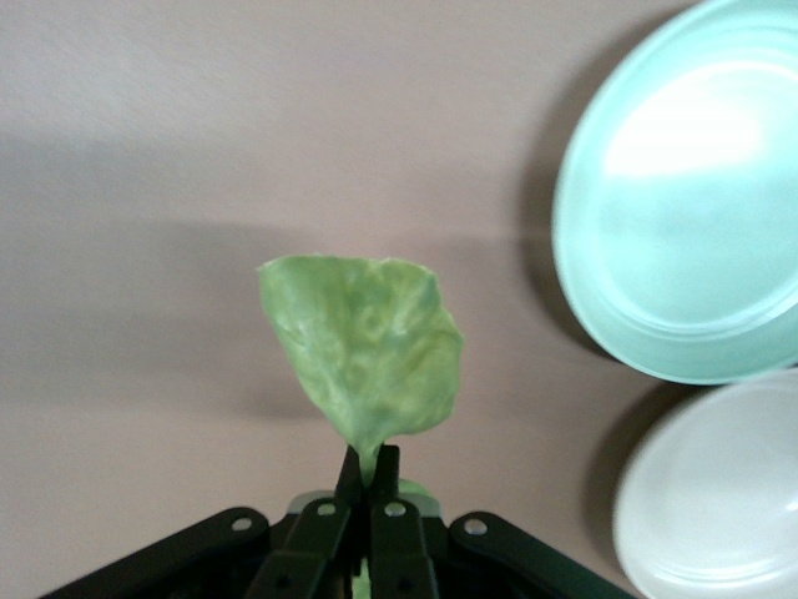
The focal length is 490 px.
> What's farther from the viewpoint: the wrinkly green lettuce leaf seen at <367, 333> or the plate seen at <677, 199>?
plate
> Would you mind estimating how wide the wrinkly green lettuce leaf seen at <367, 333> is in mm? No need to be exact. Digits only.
48
